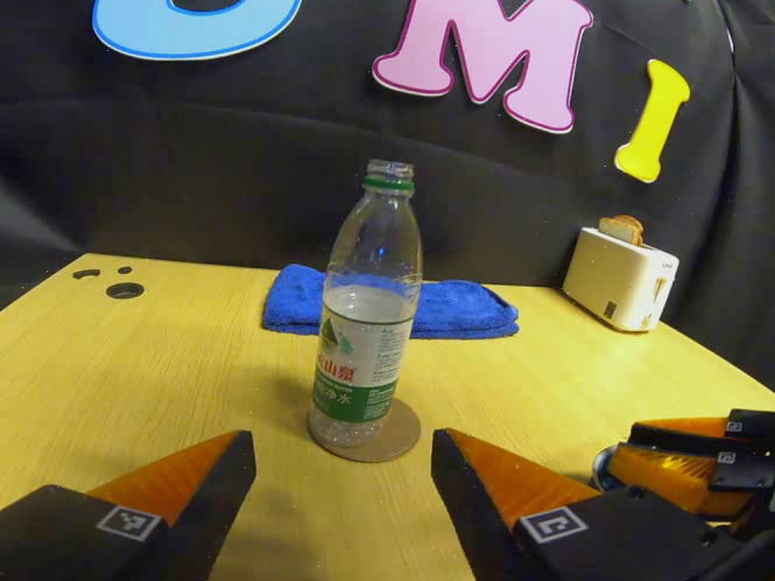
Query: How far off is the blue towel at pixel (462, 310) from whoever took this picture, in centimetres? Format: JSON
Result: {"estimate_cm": 48.0}
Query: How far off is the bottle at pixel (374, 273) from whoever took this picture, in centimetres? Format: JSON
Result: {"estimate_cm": 20.9}
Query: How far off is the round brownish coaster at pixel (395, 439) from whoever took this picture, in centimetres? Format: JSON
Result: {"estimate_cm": 26.4}
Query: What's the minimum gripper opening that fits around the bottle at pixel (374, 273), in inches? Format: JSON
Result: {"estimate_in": 2.3}
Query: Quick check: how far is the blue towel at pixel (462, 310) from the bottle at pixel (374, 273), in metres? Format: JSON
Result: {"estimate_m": 0.317}
